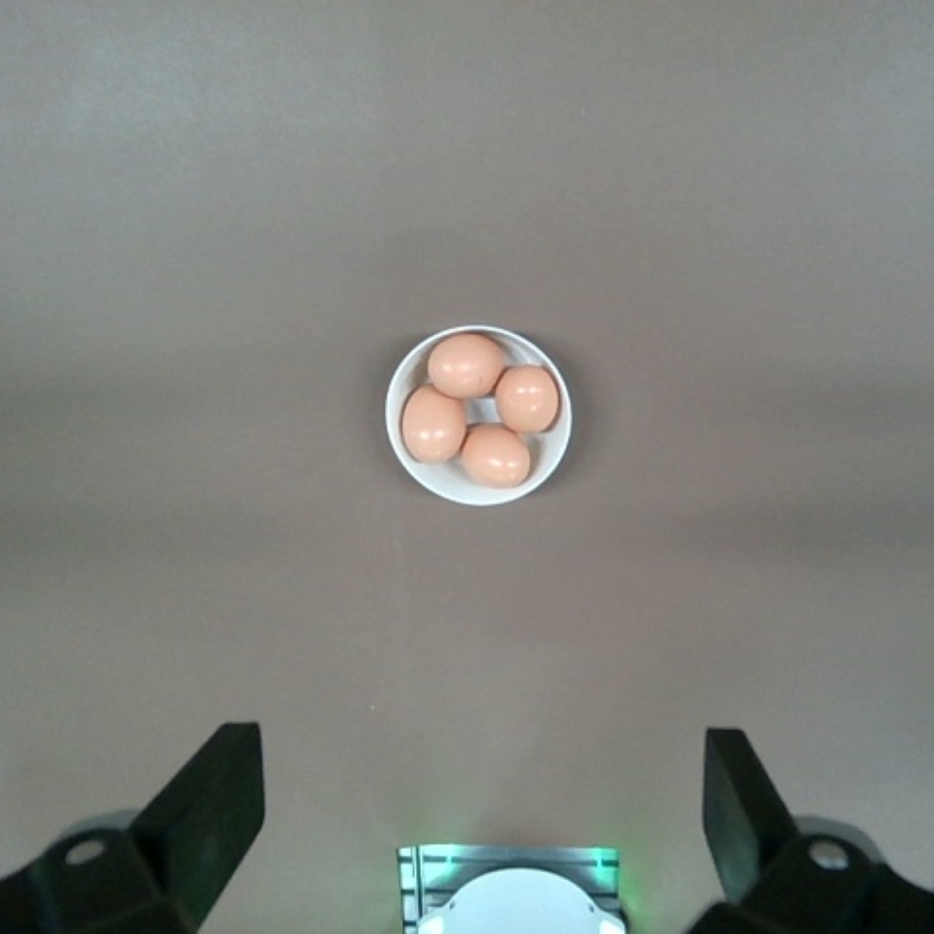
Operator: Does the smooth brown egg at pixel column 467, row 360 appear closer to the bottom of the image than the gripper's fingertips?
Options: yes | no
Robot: no
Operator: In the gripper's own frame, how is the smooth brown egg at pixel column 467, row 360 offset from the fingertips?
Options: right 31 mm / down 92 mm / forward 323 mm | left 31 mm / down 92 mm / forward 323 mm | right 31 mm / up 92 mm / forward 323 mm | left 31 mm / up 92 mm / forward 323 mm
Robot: left 31 mm / up 92 mm / forward 323 mm
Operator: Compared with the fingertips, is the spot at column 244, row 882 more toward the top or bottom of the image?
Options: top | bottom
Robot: bottom
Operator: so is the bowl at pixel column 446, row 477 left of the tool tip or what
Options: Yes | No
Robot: Yes
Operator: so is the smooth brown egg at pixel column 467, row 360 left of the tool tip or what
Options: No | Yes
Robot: Yes
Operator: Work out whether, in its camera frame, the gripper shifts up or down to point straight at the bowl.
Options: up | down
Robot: up
